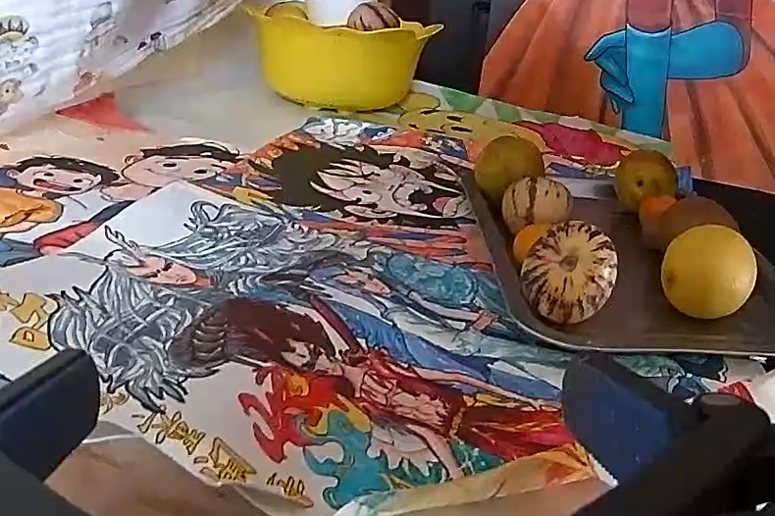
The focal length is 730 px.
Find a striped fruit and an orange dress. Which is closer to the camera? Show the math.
Striped fruit: at (540, 200), depth ≈ 46.6 cm
Orange dress: at (757, 129), depth ≈ 101.7 cm
Compare the depths: 46.6 < 101.7
Closer to the camera: striped fruit
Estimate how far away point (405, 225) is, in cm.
50.3
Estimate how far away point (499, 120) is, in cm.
84.8
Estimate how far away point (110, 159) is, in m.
0.552
